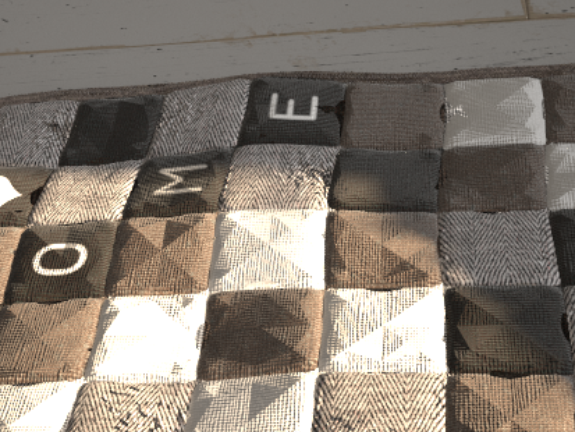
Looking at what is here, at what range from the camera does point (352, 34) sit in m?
1.48

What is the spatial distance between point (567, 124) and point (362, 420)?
428 millimetres

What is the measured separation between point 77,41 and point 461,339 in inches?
28.4

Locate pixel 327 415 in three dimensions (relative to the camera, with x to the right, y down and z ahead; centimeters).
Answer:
(3, 16, 104)

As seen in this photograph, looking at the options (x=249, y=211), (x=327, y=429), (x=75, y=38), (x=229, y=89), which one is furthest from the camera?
(x=75, y=38)

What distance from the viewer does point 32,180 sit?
132cm

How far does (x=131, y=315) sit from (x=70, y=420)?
0.40ft

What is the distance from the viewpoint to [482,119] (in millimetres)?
1300

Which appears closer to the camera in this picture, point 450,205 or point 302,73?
point 450,205

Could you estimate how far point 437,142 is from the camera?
4.23ft

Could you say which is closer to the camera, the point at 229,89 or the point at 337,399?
the point at 337,399

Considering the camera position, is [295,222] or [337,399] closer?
[337,399]

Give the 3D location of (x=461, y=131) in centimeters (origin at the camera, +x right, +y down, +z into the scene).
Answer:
(18, -9, 129)

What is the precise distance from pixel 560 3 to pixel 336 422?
0.68 m

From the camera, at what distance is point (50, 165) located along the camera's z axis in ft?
4.42

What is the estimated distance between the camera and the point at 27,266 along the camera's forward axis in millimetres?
1220

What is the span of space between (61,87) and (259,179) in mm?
350

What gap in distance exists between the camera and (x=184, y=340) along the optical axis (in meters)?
1.13

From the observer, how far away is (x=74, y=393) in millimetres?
1095

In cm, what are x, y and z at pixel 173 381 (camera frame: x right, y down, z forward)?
(-10, 14, 110)

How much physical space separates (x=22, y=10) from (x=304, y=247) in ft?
2.16

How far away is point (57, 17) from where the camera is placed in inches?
63.5

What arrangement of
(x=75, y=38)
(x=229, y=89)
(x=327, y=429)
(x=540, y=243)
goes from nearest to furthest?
(x=327, y=429) < (x=540, y=243) < (x=229, y=89) < (x=75, y=38)
